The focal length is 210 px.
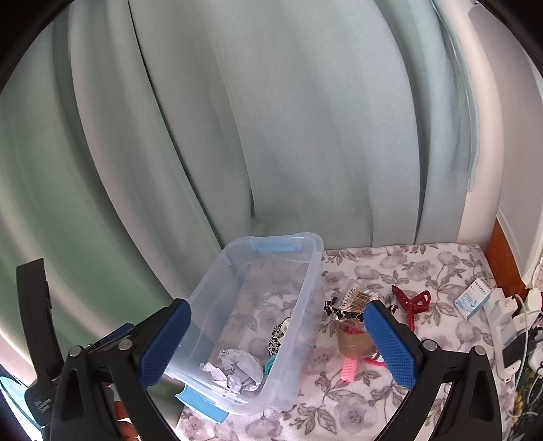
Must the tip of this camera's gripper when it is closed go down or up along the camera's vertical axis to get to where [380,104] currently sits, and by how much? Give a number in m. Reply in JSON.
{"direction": "up", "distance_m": 0.242}

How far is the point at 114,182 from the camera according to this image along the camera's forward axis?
266mm

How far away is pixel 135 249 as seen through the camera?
1.183ft

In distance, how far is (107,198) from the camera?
29.3 cm

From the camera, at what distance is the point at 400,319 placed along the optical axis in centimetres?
32.1

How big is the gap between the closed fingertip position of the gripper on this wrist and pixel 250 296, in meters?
0.41

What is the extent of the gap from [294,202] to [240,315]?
11.63 inches

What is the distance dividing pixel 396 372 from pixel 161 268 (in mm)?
407

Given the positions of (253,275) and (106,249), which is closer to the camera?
(106,249)

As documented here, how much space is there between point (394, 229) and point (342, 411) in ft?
1.24

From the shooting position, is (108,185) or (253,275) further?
(253,275)

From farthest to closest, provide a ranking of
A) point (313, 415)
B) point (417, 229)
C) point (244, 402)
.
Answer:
point (417, 229), point (313, 415), point (244, 402)

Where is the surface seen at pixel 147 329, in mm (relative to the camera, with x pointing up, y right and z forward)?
(-39, -55, 71)

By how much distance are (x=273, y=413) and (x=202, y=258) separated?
366 mm

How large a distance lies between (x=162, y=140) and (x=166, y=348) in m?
0.39

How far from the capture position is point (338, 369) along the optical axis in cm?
29.6

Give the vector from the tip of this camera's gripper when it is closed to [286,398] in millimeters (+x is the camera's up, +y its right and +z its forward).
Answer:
(-206, 16, 118)

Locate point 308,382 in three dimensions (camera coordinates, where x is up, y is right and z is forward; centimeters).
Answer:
(-25.0, 5.7, 29.5)

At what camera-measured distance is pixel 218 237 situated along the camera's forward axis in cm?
50.8

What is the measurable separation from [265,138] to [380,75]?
228mm

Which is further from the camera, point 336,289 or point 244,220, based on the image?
point 244,220

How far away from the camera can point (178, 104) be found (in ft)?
1.05

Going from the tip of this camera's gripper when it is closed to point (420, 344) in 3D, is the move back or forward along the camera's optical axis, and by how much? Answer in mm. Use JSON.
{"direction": "back", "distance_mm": 67}

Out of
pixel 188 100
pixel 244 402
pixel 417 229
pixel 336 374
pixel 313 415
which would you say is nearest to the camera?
pixel 244 402

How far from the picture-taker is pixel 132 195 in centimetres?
30.4

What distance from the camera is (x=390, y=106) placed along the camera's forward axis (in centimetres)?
23.4

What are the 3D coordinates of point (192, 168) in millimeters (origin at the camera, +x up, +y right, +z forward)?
(150, -177, 400)
